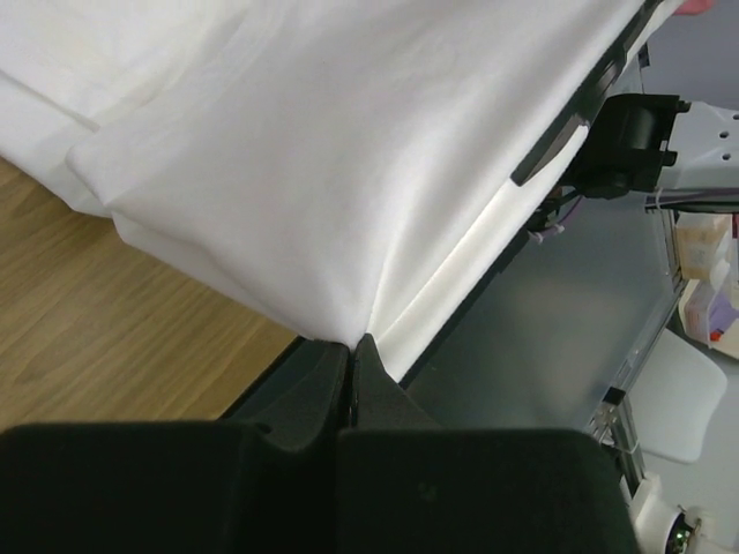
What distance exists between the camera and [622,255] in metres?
0.717

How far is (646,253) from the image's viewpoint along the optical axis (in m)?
0.779

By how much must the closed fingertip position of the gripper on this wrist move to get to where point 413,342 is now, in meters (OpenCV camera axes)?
(0.020, 0.002, 0.005)

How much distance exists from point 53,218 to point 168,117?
0.278 feet

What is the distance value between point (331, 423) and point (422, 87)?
159 mm

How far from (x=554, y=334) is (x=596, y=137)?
294 mm

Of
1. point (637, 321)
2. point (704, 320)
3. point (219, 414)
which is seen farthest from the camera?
point (704, 320)

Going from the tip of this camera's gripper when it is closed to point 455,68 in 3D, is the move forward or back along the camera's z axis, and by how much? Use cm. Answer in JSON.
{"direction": "forward", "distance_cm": 4.3}

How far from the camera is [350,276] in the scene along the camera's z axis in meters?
0.148

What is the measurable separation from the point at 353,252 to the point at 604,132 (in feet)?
1.165

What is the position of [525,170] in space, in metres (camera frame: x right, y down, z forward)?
(0.059, -0.043, 0.173)

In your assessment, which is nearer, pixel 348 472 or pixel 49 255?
pixel 348 472

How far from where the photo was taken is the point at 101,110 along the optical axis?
0.247 meters

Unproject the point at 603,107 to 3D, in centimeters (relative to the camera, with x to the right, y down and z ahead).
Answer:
(21.2, -16.1, 41.1)

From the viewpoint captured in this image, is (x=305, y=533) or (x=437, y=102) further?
(x=437, y=102)

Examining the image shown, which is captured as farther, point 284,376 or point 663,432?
point 663,432

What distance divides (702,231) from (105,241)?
0.958 meters

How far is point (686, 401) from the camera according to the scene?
4.250 ft

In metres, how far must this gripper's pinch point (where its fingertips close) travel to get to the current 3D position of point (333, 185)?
0.063

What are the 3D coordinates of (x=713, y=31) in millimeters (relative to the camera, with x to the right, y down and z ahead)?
(442, -326, 581)

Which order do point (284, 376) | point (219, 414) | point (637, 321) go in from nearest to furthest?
1. point (219, 414)
2. point (284, 376)
3. point (637, 321)

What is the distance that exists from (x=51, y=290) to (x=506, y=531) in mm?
293

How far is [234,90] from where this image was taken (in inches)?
9.88

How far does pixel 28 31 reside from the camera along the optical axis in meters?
0.226

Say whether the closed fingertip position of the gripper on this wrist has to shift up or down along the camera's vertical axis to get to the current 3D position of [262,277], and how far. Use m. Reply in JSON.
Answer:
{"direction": "up", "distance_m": 0.021}

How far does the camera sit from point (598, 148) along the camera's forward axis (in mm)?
408

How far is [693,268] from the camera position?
0.901 metres
